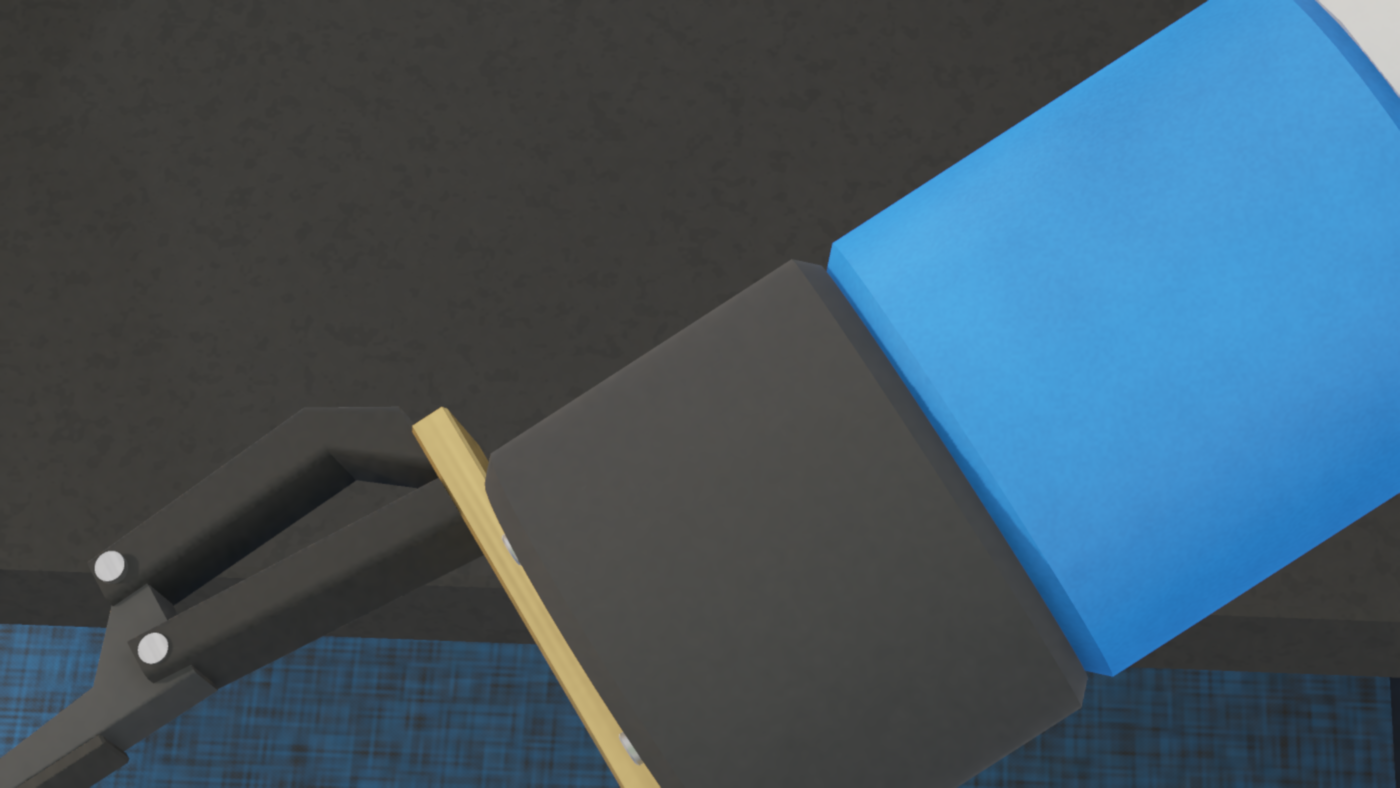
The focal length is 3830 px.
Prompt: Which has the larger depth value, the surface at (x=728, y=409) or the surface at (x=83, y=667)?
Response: the surface at (x=83, y=667)

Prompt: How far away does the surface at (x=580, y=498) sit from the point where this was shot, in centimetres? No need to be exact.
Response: 51 centimetres

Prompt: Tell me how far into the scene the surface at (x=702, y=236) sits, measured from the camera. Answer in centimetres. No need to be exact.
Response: 95 centimetres

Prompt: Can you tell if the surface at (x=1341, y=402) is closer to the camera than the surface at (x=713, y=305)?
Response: yes

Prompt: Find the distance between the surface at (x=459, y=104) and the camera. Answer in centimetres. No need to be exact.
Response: 97 centimetres

